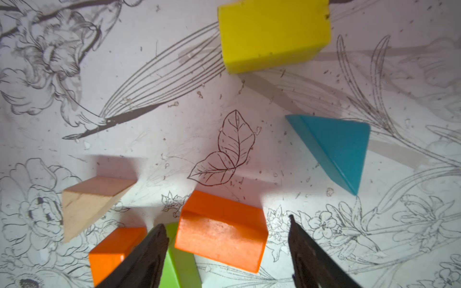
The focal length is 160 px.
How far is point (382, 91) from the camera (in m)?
0.115
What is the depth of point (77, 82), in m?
0.138
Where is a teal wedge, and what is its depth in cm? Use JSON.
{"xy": [334, 147], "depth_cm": 9.5}
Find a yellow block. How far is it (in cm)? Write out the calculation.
Pixel: (271, 33)
Edge pixels: (221, 39), (330, 25)
Size in the image = sqrt((330 - 221)^2 + (39 - 25)^2) = 110 px
True size ≈ 6.1 cm
Depth = focal length * true size / size in the image = 160 * 6.1 / 110 = 8.9 cm
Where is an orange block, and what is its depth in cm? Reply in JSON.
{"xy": [222, 232], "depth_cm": 10.8}
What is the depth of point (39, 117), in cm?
14.6
